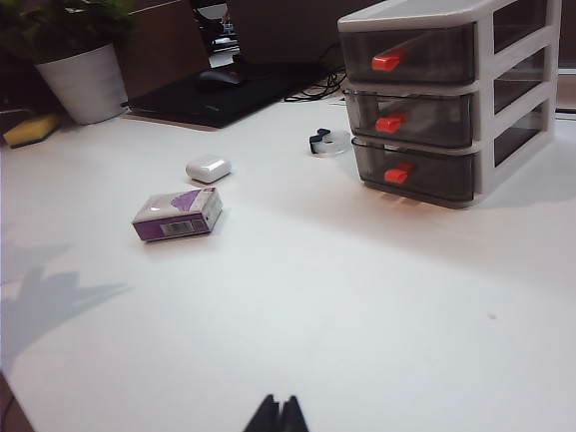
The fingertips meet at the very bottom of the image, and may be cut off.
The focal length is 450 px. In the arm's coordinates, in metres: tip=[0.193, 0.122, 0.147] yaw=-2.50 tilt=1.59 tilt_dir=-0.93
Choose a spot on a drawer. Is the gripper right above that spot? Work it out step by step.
Drawer: at (449, 95)
Spot straight below the gripper: below the picture
Offset right in the picture: about 0.097 m
Offset up in the picture: about 0.297 m
Picture right, in the arm's axes = (cos(yaw), sin(yaw)) = (cos(-2.50), sin(-2.50)) = (-0.801, -0.598)
Picture up, in the arm's axes = (-sin(yaw), cos(yaw)) = (0.598, -0.801)
Move = offset right * picture right + offset up * picture up = 0.097 * (-0.801, -0.598) + 0.297 * (0.598, -0.801) = (0.100, -0.296) m
Target = tip + move = (0.193, 0.122) + (0.100, -0.296) = (0.293, -0.174) m
Length of the move = sqrt(0.100^2 + (-0.296)^2) = 0.312 m
Lined up (within 0.02 m)? 0.312 >= 0.02, so no
